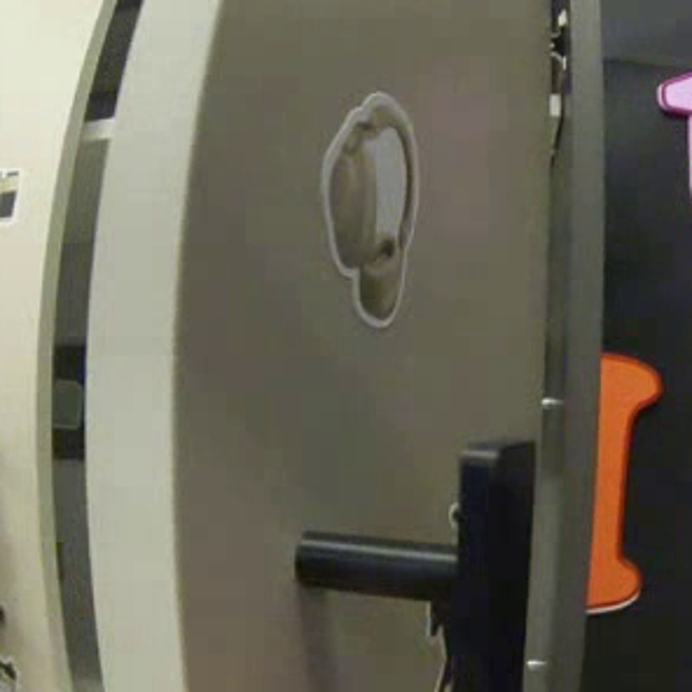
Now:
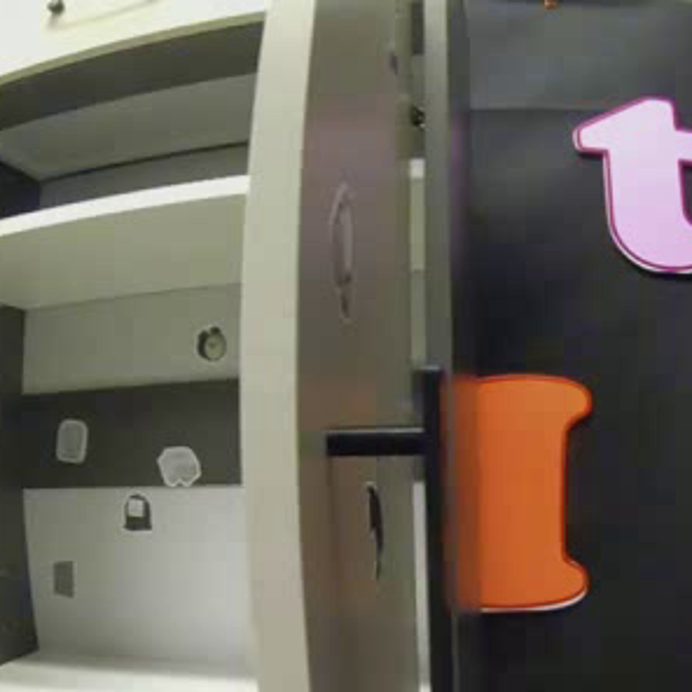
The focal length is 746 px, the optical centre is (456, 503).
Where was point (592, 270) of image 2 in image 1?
[672, 241]
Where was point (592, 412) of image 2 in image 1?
[661, 399]
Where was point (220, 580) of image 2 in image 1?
hidden
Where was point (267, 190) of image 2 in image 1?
moved
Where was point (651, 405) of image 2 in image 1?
out of view
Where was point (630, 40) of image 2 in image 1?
out of view
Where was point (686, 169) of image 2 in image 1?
out of view
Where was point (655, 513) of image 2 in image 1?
out of view
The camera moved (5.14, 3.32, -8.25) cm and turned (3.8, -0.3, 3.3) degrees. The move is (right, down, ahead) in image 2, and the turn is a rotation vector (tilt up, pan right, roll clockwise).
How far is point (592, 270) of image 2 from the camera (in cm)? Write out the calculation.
Match in image 1: (672, 241)
Lens distortion: too large to triangulate
Estimated depth ≈ 80.1 cm
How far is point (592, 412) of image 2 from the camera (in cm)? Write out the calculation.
Match in image 1: (661, 399)
Lens distortion: too large to triangulate
Estimated depth ≈ 80.2 cm
